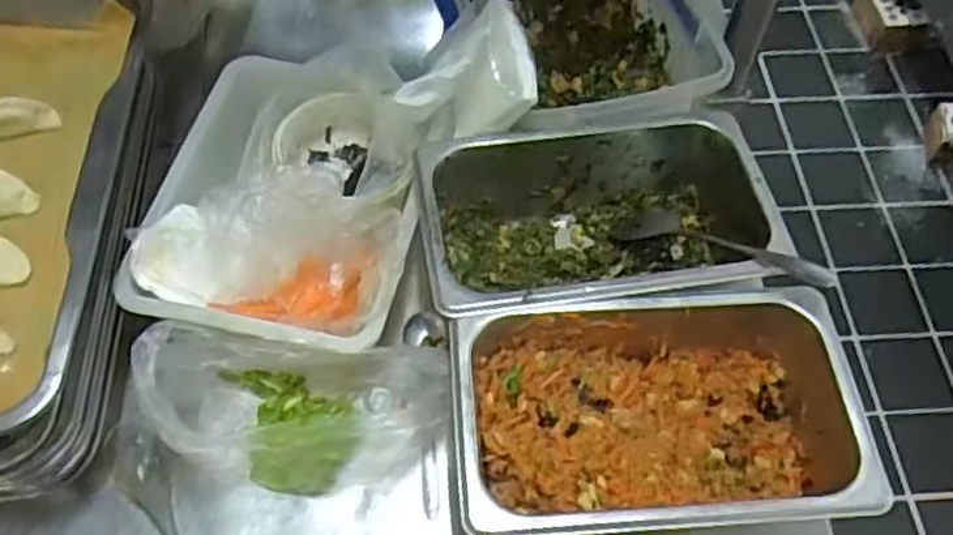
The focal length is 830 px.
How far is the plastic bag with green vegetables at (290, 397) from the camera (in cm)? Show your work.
Endpoints: (131, 381), (447, 413)
True size ≈ 22.0 cm
Apparent size = √((447 - 131)² + (413 - 381)²) = 318 px
Depth = focal length × true size / apparent size = 830 × 22.0 / 318 = 57.4 cm
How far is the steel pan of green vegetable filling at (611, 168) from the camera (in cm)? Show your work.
Endpoints: (419, 231), (770, 195)
True size ≈ 27.9 cm
Apparent size = √((770 - 419)² + (231 - 195)²) = 353 px
Depth = focal length × true size / apparent size = 830 × 27.9 / 353 = 65.6 cm
